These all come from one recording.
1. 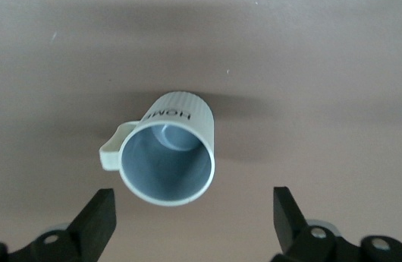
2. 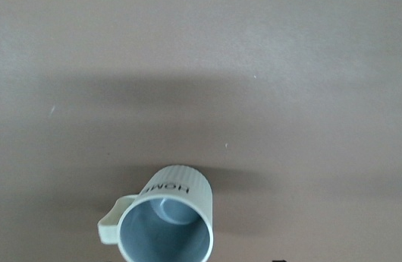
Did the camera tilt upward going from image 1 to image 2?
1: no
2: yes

2

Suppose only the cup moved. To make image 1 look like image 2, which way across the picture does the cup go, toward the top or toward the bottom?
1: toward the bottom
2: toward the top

1

